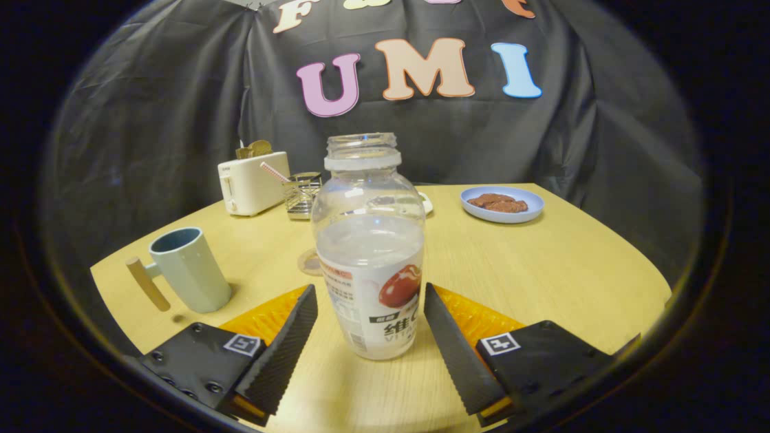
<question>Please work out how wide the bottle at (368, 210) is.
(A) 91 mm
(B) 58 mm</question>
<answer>B</answer>
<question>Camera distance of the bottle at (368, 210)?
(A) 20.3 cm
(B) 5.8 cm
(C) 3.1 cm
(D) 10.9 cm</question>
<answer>D</answer>
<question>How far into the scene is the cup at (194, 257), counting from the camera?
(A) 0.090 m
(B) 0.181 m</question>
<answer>B</answer>
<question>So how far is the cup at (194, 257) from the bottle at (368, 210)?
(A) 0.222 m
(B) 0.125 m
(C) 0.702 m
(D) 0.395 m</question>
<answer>A</answer>
